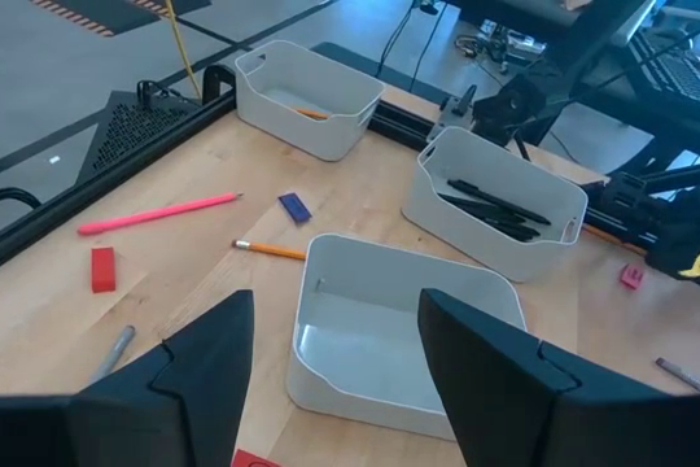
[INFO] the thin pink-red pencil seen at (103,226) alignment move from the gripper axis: left by 8.6 inches / down by 3.3 inches
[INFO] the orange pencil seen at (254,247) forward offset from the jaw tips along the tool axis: 13.2 inches
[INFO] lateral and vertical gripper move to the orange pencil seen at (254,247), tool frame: left by 2.4 inches / down by 4.4 inches
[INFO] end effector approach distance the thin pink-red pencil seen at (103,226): 12.6 inches
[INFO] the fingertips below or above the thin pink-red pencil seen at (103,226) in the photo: below
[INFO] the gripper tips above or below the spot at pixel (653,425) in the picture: above
